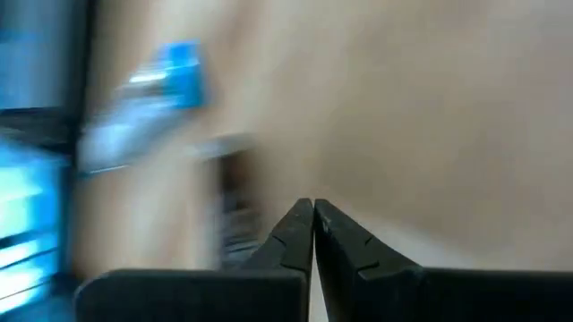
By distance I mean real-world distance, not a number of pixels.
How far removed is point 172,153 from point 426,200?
0.122 metres

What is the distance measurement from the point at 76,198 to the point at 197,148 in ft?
0.387

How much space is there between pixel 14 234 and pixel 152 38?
17.5cm

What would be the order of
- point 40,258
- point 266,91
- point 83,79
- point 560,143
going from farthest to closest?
1. point 40,258
2. point 83,79
3. point 266,91
4. point 560,143

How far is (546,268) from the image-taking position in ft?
0.299

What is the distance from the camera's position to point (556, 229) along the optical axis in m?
0.088

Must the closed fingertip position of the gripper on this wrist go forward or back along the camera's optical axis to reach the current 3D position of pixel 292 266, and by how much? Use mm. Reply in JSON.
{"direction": "back", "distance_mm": 49}

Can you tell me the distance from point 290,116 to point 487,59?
0.069 meters

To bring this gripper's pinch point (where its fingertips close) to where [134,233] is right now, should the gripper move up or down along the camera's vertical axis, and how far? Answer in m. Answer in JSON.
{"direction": "down", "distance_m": 0.024}

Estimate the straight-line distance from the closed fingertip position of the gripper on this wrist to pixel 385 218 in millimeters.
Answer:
27

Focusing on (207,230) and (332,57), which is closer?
(332,57)

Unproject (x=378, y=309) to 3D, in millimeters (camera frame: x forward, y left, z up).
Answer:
(50, -15, -25)

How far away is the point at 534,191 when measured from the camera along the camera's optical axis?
8.9 cm

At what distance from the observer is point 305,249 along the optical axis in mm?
68

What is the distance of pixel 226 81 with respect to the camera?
13.0cm

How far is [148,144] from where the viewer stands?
15.9 centimetres

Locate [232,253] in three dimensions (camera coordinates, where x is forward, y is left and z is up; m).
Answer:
(0.141, 0.027, -0.044)

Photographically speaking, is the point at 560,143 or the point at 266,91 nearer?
the point at 560,143

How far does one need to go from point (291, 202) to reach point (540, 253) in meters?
0.087

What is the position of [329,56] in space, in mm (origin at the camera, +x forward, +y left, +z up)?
(108, -16, 40)

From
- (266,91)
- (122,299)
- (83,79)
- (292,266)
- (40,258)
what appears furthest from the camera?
(40,258)

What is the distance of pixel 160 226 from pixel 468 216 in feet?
0.500

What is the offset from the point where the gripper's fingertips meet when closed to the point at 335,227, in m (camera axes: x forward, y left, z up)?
(-0.030, -0.003, 0.001)

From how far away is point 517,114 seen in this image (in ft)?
0.286

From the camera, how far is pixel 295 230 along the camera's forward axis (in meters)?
0.077

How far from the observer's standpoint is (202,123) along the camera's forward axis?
140 millimetres
